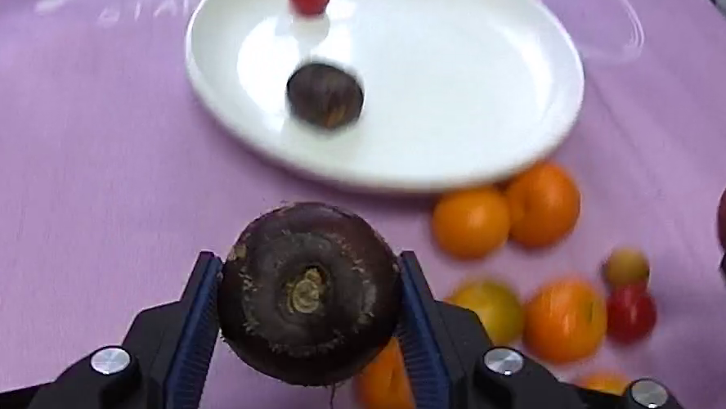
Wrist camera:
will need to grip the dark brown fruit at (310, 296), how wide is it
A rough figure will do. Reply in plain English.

Edge to edge, the dark brown fruit at (310, 296) spans 40 mm.

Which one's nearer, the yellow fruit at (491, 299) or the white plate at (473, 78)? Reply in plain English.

Between the yellow fruit at (491, 299) and the white plate at (473, 78), the one that comes first in depth is the yellow fruit.

